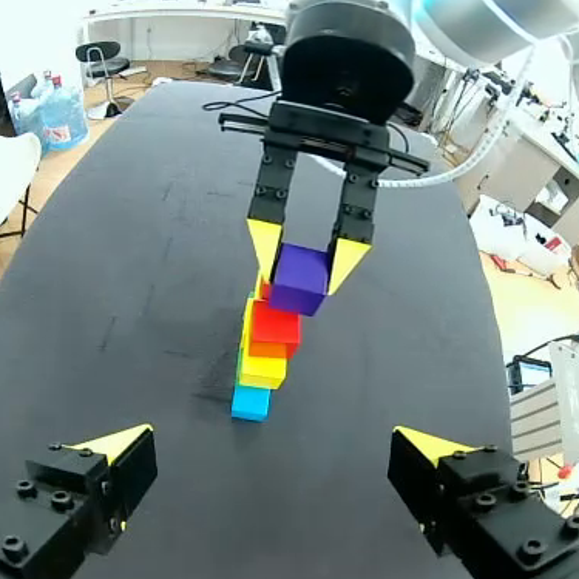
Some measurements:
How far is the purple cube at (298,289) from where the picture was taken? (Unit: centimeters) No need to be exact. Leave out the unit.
18
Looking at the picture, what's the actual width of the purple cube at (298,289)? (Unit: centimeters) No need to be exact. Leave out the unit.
3
